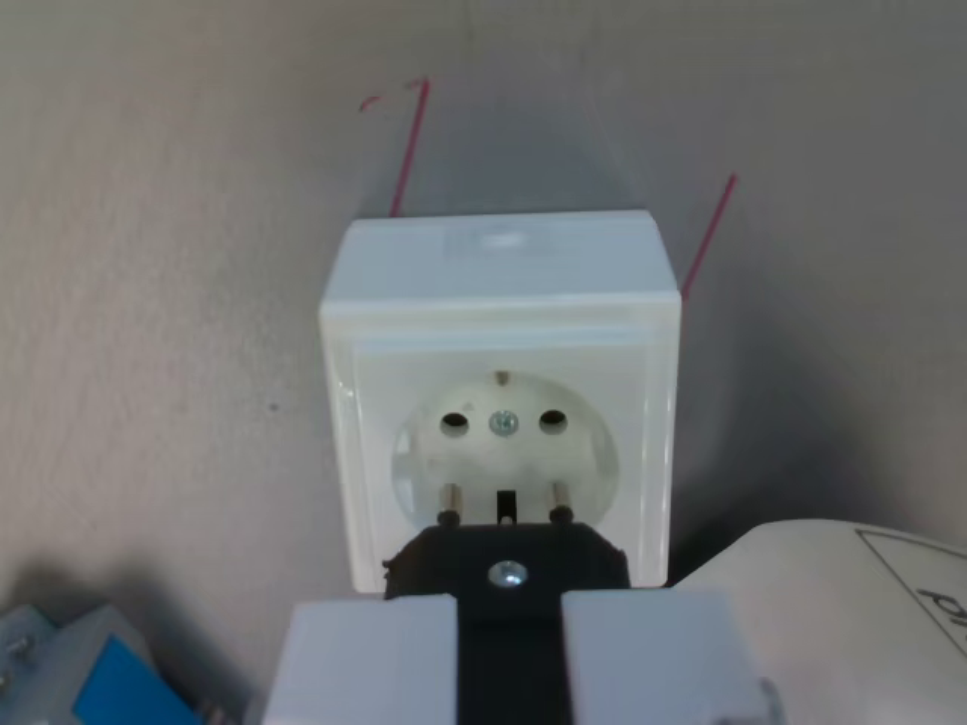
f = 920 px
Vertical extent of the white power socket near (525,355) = 5.1 centimeters.
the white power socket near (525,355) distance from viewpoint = 15.0 centimeters.
